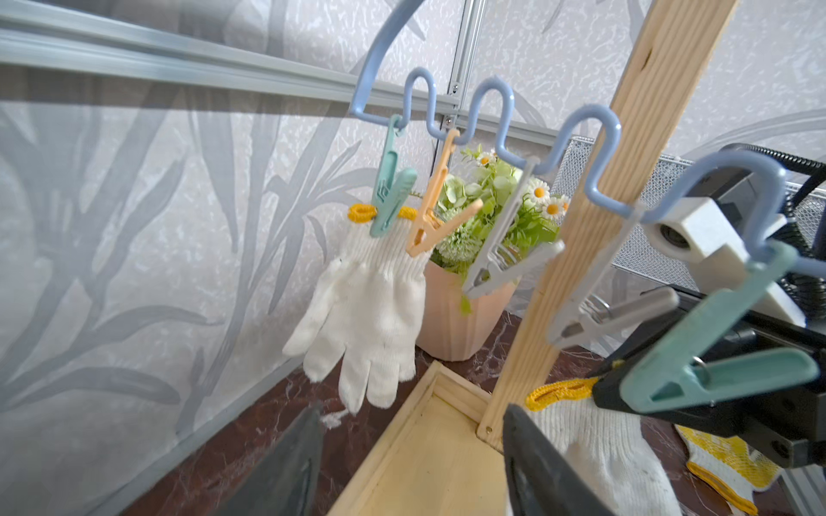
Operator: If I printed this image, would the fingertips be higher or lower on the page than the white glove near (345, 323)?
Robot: lower
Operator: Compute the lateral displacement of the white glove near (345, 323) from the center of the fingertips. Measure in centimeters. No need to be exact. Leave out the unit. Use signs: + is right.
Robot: -6
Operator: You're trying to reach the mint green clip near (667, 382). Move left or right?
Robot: right
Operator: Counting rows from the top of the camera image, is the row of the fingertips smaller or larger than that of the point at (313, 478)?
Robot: smaller
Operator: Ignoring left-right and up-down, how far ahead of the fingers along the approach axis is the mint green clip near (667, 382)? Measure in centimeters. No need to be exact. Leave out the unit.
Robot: 6
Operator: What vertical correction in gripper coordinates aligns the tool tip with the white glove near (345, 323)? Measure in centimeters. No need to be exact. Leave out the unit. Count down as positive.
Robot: 8
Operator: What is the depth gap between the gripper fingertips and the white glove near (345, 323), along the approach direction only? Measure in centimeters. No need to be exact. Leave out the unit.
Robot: 14
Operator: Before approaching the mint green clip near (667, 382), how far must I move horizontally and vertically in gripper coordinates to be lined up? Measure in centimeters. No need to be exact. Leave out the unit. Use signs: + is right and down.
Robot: (15, 5)
